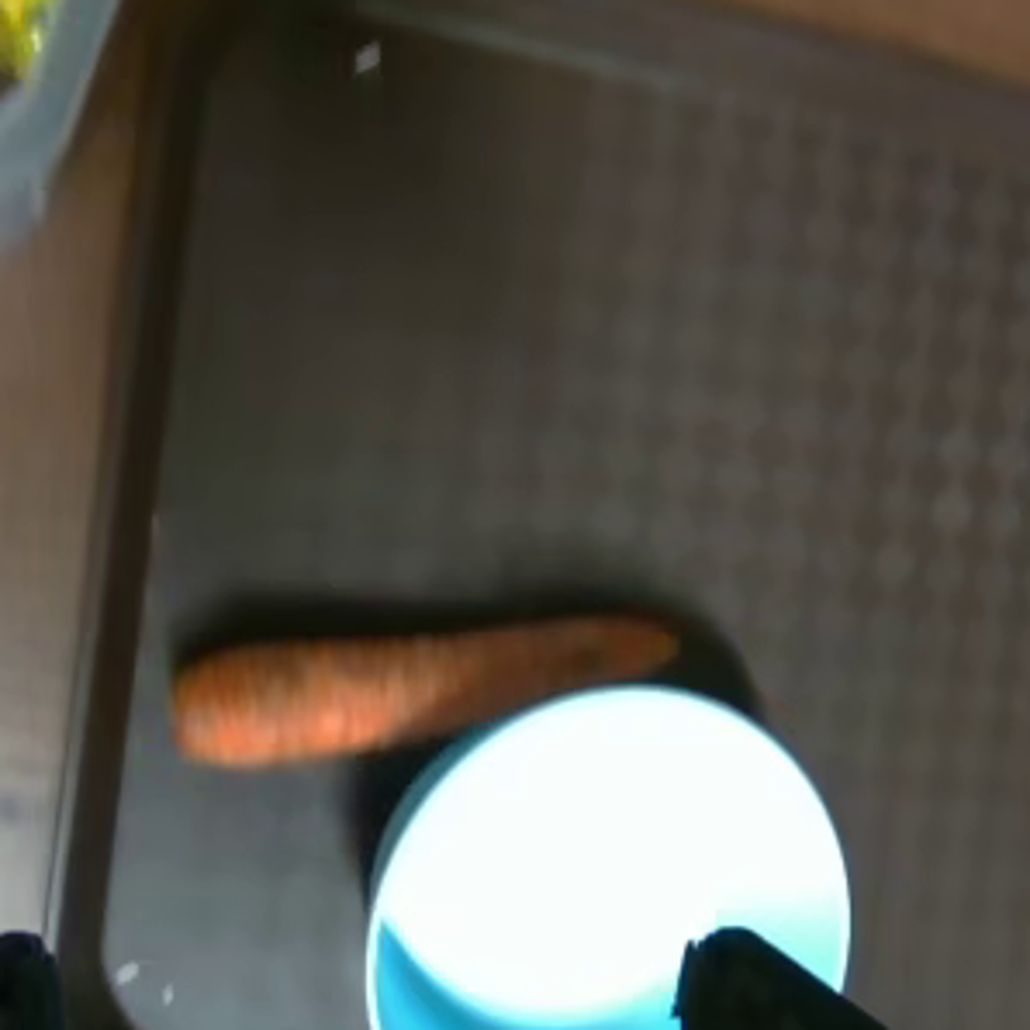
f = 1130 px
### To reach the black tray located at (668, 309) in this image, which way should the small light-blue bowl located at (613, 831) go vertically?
Up

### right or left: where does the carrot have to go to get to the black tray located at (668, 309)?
Right

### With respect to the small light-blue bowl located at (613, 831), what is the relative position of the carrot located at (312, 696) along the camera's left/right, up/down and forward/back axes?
3.1 inches to the left, 1.6 inches up, 1.8 inches back

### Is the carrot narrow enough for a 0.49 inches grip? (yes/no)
No

